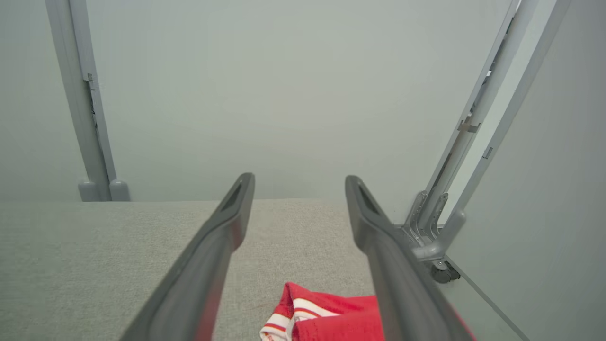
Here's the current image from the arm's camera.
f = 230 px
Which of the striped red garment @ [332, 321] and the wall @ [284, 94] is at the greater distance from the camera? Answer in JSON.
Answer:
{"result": "wall"}
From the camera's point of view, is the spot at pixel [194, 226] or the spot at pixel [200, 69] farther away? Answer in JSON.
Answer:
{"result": "spot at pixel [200, 69]"}
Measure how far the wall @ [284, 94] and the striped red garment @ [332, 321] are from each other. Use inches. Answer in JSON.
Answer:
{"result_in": 19.9}
